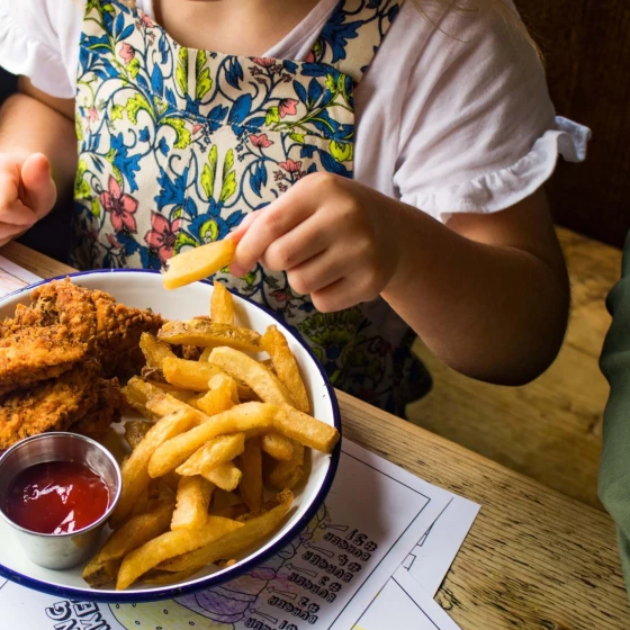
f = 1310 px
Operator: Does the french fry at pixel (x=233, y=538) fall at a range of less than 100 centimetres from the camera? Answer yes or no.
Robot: yes
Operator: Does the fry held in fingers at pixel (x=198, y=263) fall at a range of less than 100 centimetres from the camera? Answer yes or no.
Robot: yes
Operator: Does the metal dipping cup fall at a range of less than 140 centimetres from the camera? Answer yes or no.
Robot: yes
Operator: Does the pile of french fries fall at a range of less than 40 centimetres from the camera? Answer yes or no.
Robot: no
